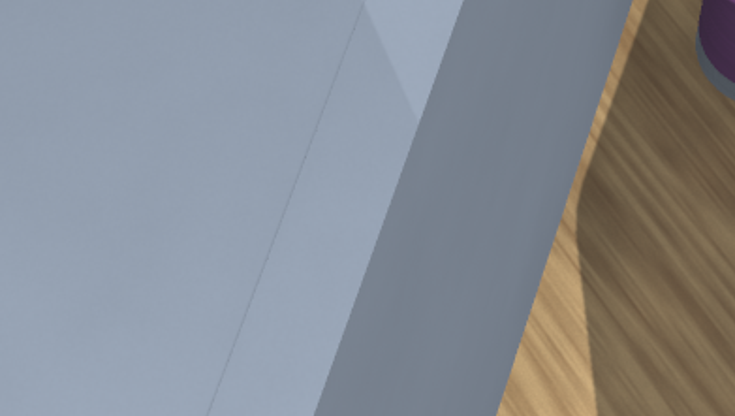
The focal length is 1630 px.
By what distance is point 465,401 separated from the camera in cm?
47.1

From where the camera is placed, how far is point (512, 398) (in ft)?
1.879

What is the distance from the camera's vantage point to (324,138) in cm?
28.6

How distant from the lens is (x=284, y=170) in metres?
0.286

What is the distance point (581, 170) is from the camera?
1.955ft
